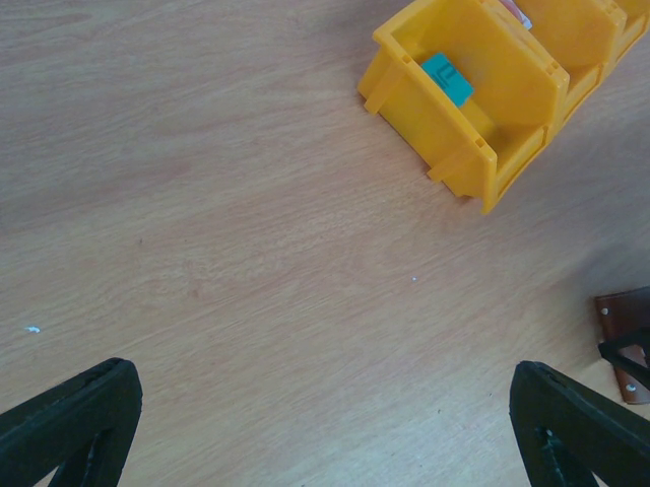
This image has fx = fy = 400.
Out of pixel (559, 300) and pixel (134, 147), which one is the farther away? Tell me briefly.
Pixel (559, 300), by depth.

Out of pixel (27, 423) and pixel (72, 92), which one is the farther away? Tell me briefly.
Pixel (72, 92), by depth.

Out of pixel (147, 66) and pixel (57, 333), which one is the farther away? Tell me briefly.
Pixel (147, 66), by depth.

Is the camera more than 680 millimeters away from pixel (327, 409)? Return a boolean.
False

